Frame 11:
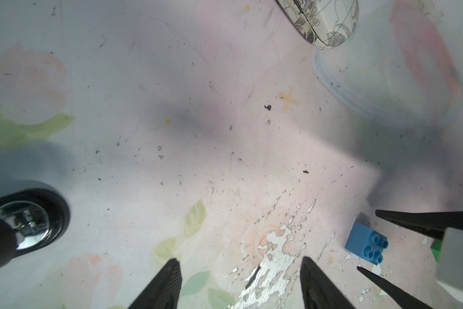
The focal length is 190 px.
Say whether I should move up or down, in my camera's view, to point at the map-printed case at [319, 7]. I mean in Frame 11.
Up.
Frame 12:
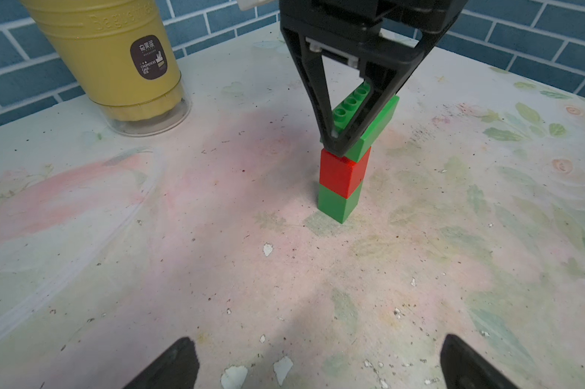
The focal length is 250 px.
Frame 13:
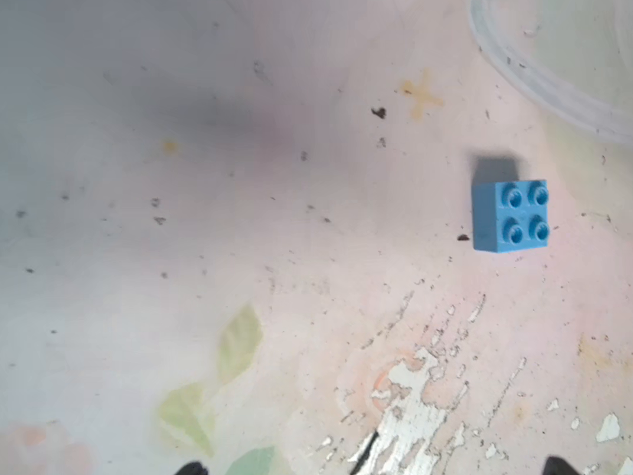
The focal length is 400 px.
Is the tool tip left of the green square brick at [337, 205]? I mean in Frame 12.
Yes.
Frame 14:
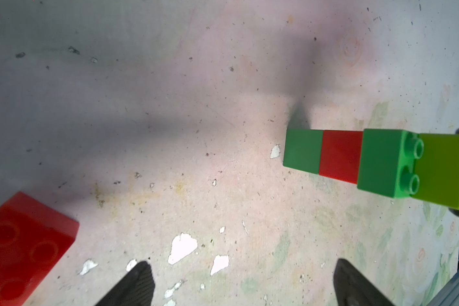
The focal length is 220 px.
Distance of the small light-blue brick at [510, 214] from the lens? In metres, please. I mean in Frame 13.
0.195 m.
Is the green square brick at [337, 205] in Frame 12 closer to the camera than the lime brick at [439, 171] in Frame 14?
No.
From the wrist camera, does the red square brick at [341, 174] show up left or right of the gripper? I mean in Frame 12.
Right.
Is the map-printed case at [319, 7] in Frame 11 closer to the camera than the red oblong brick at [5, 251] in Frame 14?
No.
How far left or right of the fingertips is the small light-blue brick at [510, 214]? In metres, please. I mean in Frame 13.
Right: 0.067 m.
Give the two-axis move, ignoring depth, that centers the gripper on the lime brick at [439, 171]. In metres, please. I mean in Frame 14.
Right: 0.098 m, up: 0.025 m.
